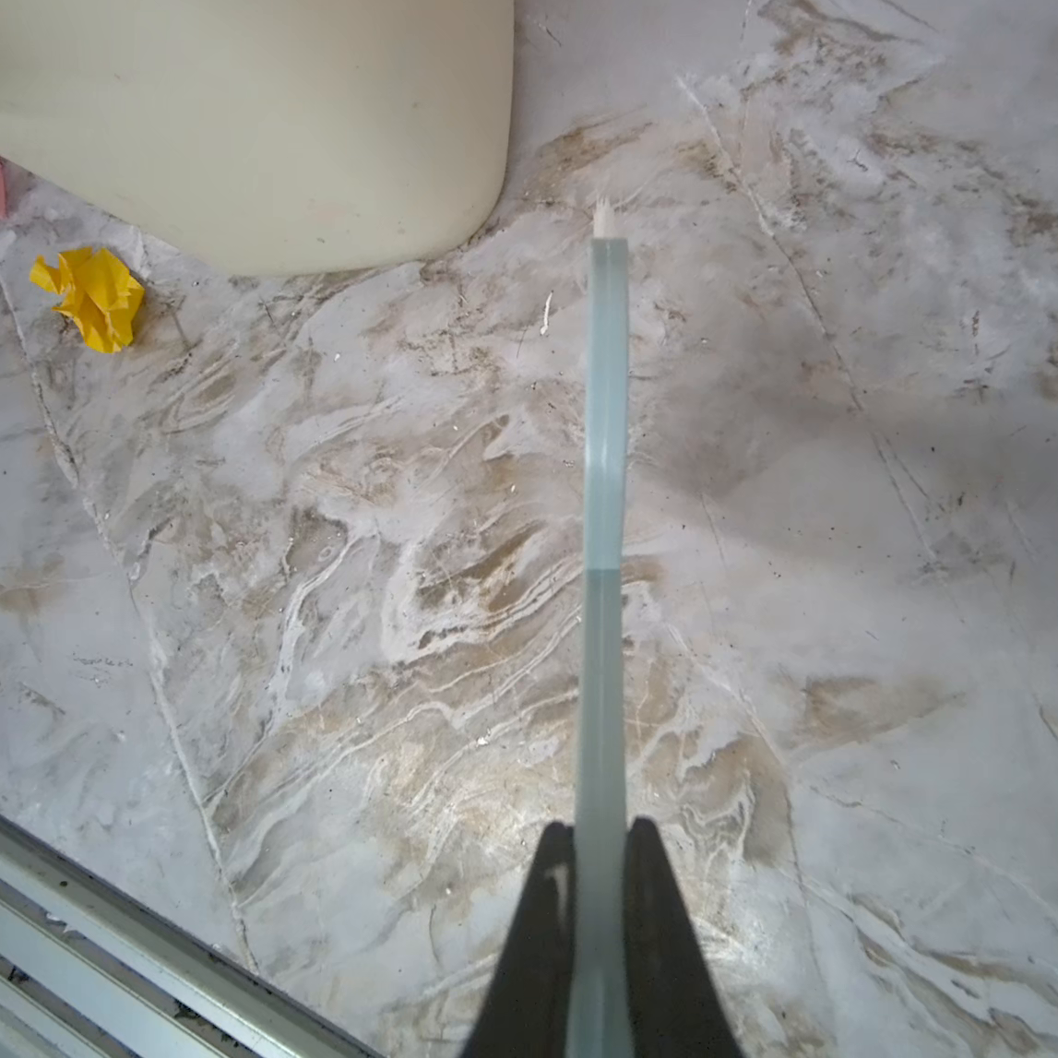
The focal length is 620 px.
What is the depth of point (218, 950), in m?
0.286
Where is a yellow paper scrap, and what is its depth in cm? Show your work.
Position in the image: (99, 291)
Endpoints: (58, 257), (132, 331)
Size in pixels = √((132 − 58)² + (331 − 257)²) = 105 px
Actual size ≈ 5.4 cm
Depth = focal length × actual size ÷ size in pixels = 620 × 5.4 ÷ 105 = 31.9 cm
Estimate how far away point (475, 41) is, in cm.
24.6
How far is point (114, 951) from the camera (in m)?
0.301
